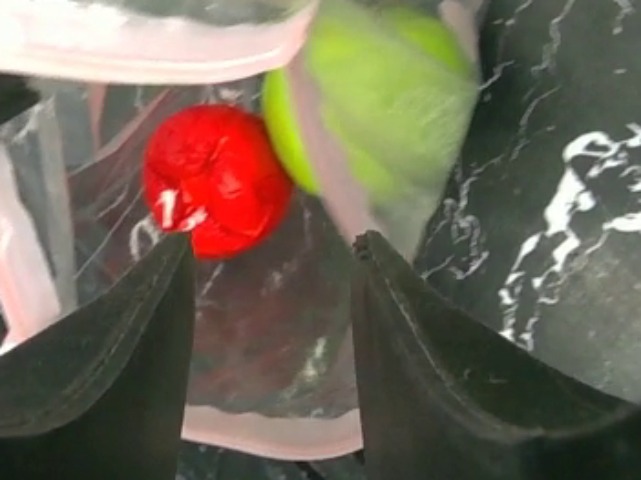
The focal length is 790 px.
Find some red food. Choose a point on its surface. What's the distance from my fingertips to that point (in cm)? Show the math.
Where the fingertips would meet: at (270, 243), depth: about 14.9 cm
Red food: at (218, 183), depth: about 29.8 cm
Ahead = object depth - fingertip depth = 29.8 - 14.9 = 14.9 cm
Right of the fingertips: about -2.2 cm
Down from the fingertips: about -0.3 cm
Total distance = sqrt(ahead^2 + right^2 + down^2) = sqrt(14.9^2 + (-2.2)^2 + (-0.3)^2) = 15.1 cm
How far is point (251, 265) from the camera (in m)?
0.30
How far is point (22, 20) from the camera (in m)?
0.15
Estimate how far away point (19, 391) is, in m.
0.07
